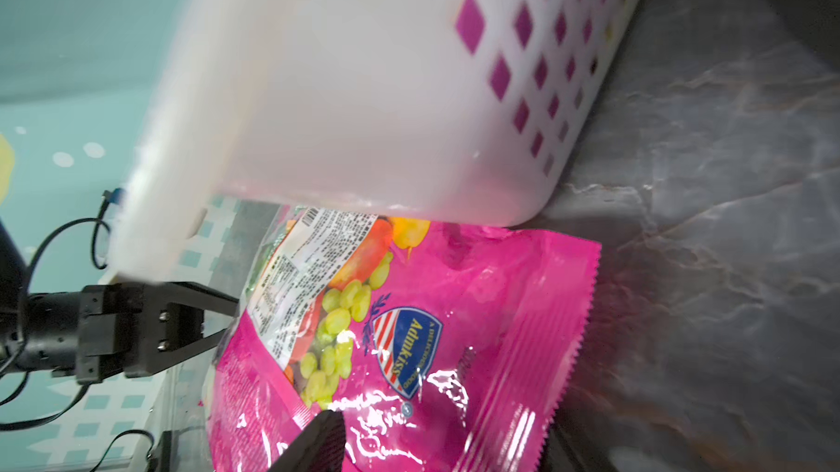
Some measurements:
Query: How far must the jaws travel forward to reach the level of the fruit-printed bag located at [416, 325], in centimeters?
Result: ~2.7 cm.
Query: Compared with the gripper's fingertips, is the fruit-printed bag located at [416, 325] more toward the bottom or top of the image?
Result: Top.
